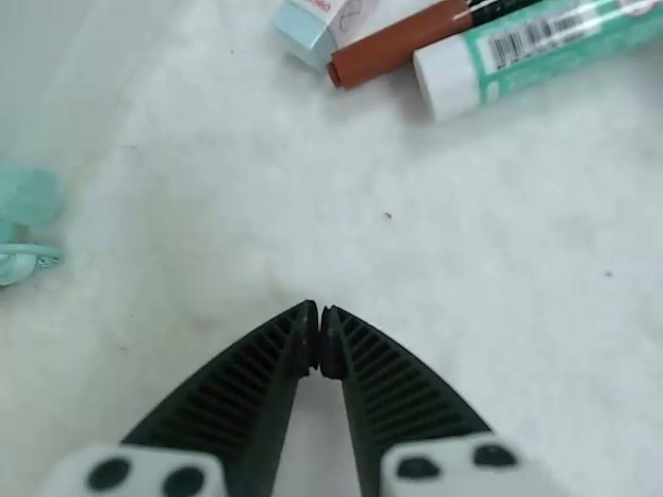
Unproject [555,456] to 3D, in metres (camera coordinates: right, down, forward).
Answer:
(0.059, 0.057, 0.130)

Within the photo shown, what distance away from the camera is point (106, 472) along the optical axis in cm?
7.3

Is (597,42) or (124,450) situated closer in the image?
(124,450)

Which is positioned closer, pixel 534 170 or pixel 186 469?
pixel 186 469

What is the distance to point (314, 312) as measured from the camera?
0.428 feet

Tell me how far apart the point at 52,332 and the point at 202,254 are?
63 mm

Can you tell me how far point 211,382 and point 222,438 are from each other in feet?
0.054

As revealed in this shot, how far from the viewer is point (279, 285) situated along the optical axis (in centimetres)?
15.1

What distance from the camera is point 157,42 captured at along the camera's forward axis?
16.4cm

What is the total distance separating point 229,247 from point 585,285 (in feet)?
0.358

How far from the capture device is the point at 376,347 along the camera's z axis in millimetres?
112

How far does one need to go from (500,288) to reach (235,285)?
3.27 inches

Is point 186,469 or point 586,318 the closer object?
point 186,469

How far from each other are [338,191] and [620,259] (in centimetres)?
8.4

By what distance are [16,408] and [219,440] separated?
4.96 inches

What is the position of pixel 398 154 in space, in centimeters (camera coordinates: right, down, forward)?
(1.8, -3.0, 14.7)

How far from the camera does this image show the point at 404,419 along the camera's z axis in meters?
0.090

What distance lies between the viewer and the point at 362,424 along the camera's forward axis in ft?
0.297

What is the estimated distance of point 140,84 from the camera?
0.165 metres

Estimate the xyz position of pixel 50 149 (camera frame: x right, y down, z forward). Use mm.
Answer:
(-103, -35, 166)

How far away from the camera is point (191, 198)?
0.523ft
